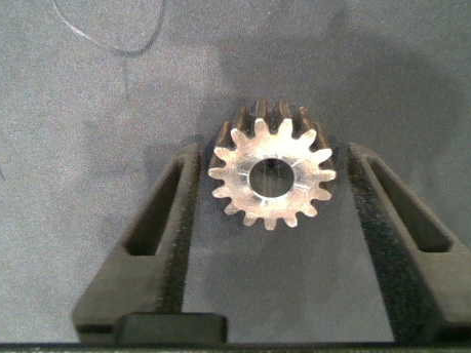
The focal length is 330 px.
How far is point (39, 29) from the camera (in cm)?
11.6
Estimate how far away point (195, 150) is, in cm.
12.8
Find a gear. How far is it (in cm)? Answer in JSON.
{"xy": [272, 166], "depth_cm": 11.9}
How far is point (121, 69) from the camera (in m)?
0.121
